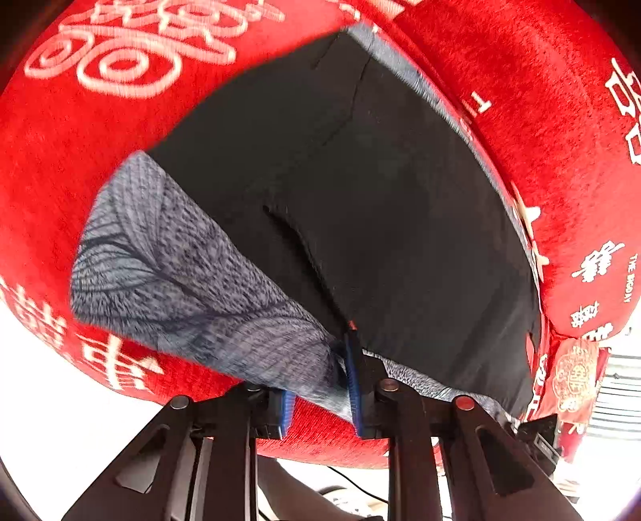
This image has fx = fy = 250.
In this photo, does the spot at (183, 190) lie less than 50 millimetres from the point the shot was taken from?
No.
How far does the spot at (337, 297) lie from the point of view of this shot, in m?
0.112 metres.
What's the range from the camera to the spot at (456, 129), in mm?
208 millimetres.
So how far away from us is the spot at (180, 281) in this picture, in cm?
7.7 centimetres.
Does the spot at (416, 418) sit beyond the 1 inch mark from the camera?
Yes.
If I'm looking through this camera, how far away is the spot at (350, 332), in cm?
10.9 centimetres.
